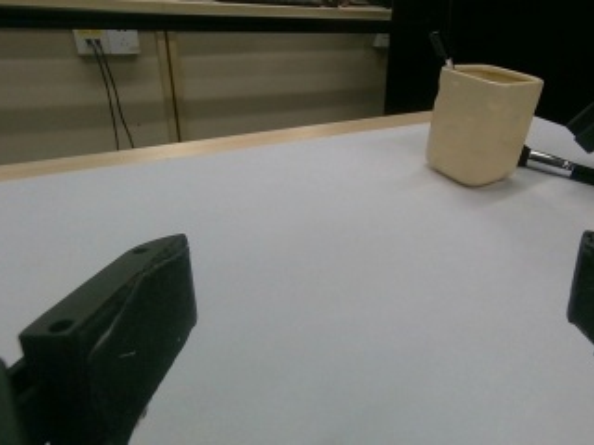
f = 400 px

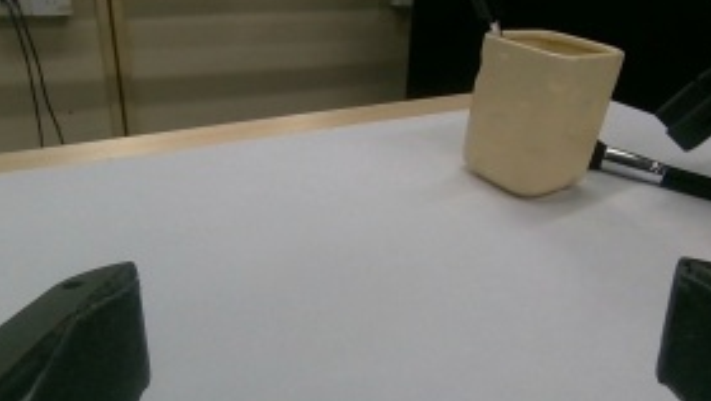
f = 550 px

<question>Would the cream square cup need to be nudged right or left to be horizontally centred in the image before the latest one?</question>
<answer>Left.</answer>
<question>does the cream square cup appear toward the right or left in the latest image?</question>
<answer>Right.</answer>
